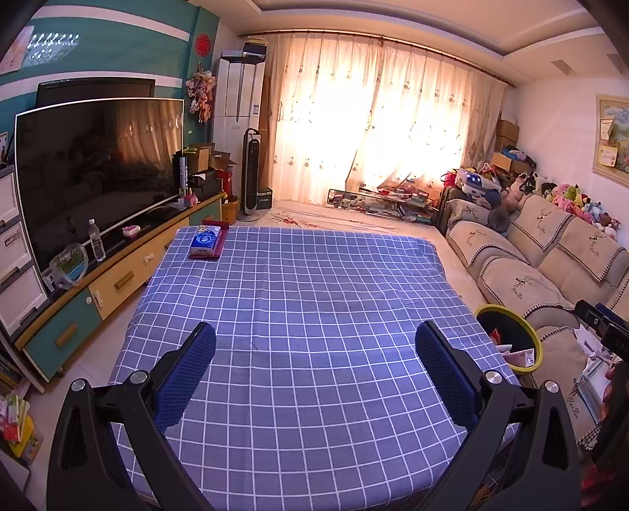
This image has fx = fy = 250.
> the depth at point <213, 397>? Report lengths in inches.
It's roughly 9in from the lens.
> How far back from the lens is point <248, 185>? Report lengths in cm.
I'd say 246cm.
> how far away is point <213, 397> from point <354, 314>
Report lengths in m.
Estimated: 0.25m.
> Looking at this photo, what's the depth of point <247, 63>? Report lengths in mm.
Around 1944mm.
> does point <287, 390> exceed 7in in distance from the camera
Yep
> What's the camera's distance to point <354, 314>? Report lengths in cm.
It's 40cm away.
